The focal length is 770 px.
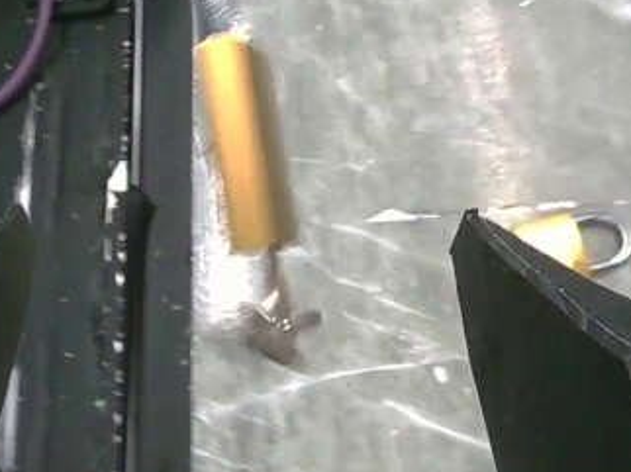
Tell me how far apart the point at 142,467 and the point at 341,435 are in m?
0.11

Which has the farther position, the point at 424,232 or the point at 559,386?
the point at 424,232

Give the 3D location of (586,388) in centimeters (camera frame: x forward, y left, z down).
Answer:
(9.3, -3.1, 1.7)

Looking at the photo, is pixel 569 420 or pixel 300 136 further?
pixel 300 136

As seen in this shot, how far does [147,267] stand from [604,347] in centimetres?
39.0

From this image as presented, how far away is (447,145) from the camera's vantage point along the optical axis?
1.448ft

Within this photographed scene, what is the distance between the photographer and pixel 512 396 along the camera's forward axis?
12.1 centimetres

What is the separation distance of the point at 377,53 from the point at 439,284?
14.2 centimetres

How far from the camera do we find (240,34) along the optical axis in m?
0.16

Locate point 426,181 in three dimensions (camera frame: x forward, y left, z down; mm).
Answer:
(439, -62, -32)

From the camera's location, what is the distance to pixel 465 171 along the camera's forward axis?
437mm

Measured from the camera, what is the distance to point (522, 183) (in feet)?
1.42

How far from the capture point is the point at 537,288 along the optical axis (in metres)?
0.11

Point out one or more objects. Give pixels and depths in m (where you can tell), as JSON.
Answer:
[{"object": "key", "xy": [277, 324], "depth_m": 0.431}, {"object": "padlock", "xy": [555, 241]}]

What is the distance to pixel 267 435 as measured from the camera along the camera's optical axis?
420 millimetres

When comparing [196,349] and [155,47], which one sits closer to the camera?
[196,349]

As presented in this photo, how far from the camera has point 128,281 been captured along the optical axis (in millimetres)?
448

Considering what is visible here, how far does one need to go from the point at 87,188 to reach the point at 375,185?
173 mm
